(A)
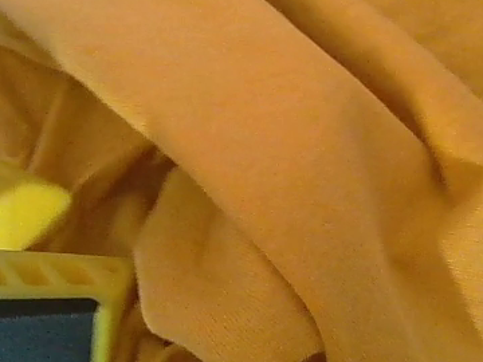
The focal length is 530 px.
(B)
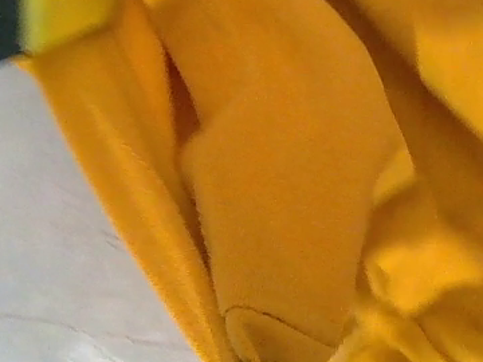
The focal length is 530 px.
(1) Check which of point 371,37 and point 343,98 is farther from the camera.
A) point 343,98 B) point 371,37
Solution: B
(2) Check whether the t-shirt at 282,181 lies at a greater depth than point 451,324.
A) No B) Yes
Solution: A
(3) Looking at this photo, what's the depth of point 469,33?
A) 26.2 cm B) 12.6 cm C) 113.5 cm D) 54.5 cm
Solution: B
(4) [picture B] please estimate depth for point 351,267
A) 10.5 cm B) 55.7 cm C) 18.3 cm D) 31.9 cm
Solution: A
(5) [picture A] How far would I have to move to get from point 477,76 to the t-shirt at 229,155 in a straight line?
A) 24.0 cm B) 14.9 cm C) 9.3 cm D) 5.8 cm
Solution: C
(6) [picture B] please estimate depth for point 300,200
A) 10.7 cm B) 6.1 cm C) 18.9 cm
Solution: A
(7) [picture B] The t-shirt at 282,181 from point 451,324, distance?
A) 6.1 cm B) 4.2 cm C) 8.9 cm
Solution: A
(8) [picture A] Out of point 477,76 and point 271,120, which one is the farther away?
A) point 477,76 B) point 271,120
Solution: A
